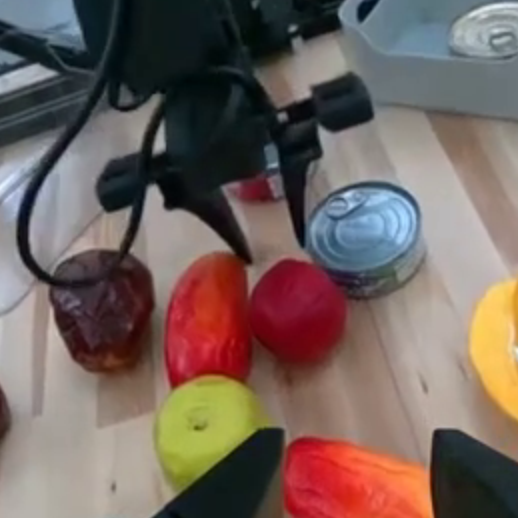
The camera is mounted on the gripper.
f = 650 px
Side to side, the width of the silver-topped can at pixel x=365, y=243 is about 81 millimeters.
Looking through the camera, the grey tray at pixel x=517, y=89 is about 509 millimeters away.
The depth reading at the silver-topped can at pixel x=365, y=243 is 457 millimeters.
